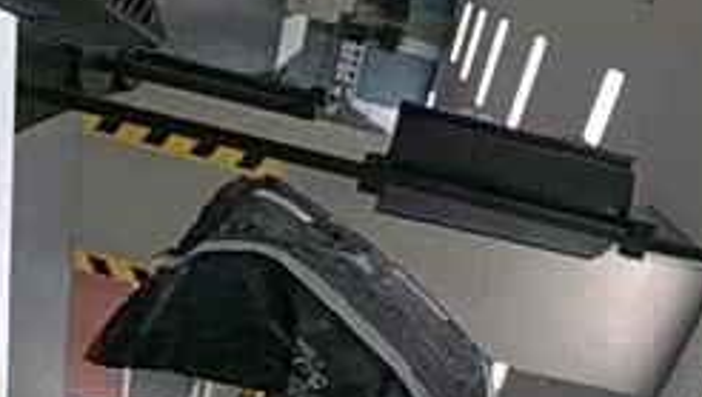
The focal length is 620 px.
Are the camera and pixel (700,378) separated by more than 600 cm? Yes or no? No.
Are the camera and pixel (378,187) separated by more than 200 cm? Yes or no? No.
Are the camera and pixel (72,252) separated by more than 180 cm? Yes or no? Yes.
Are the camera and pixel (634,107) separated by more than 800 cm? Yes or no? No.
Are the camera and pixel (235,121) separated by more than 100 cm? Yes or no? Yes.
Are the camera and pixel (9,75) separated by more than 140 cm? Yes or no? No.
